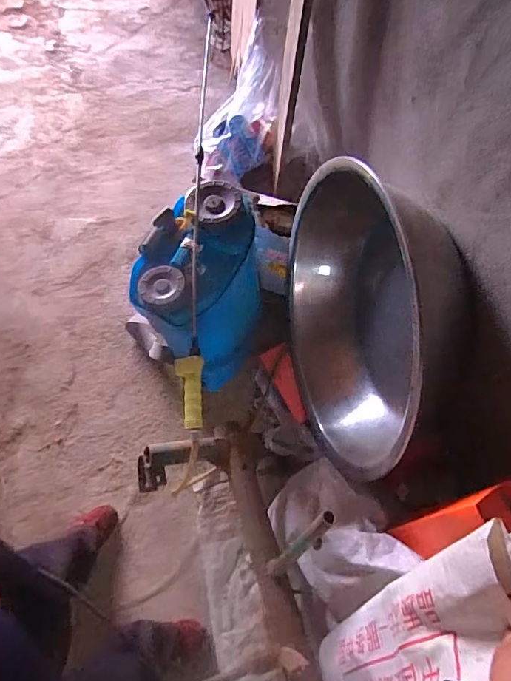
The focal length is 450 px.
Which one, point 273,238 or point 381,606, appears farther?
point 273,238

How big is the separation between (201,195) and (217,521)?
76.7 centimetres

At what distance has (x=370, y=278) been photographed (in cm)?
101.5

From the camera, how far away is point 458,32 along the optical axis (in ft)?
2.235

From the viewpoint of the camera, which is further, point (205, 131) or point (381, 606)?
point (205, 131)

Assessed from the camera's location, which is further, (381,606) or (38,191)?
(38,191)

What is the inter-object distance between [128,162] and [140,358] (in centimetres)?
78.8

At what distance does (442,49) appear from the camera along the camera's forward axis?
727 millimetres

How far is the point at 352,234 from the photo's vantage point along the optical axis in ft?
3.271

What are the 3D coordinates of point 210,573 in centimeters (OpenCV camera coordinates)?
(-10.3, 54.3, 108.5)

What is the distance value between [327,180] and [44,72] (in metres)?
1.639

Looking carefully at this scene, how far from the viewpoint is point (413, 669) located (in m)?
0.503

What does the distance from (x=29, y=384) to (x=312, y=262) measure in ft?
2.809

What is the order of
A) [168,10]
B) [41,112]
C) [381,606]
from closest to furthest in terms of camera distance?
1. [381,606]
2. [41,112]
3. [168,10]

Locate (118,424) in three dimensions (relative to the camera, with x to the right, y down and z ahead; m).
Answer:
(-0.363, 0.224, 1.249)

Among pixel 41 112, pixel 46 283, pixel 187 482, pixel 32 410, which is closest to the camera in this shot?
pixel 187 482

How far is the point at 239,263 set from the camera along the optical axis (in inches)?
37.52

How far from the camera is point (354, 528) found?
84.2 centimetres

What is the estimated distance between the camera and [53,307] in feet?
4.647

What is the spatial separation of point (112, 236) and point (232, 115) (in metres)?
0.555

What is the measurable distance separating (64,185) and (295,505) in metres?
1.370

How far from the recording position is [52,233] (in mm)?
1558

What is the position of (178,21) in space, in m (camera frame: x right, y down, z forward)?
(-0.343, -1.435, 2.033)
